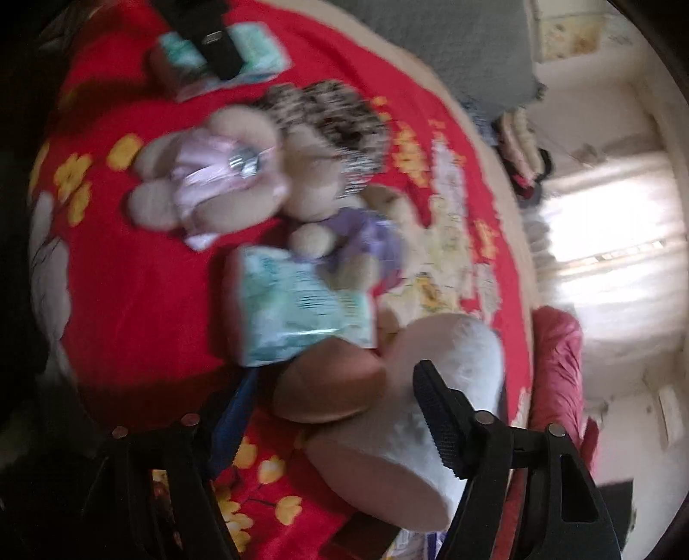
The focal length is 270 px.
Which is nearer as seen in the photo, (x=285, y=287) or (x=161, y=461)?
(x=161, y=461)

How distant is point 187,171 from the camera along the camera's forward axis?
7.8 centimetres

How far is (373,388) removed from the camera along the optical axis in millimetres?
101

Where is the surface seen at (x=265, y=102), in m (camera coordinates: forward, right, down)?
(0.104, -0.038, -0.097)

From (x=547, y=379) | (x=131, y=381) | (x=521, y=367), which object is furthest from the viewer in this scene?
(x=547, y=379)

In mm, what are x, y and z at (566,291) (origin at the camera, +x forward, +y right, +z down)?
(2020, 2366, -38)

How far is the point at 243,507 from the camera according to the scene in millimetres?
87

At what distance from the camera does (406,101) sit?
30.4cm

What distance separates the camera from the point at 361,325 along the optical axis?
123 millimetres

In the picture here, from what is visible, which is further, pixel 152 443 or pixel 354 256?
pixel 354 256

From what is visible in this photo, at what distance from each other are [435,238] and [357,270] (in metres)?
0.177

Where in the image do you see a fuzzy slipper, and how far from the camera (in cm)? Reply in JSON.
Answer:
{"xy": [395, 424], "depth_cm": 9.3}

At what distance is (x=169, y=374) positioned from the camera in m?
0.084

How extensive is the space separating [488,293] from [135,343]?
463 millimetres

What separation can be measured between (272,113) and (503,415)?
0.445 meters

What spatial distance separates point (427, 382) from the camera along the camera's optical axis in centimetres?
9.3

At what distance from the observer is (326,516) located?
11.2cm

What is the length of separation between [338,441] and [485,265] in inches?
16.68
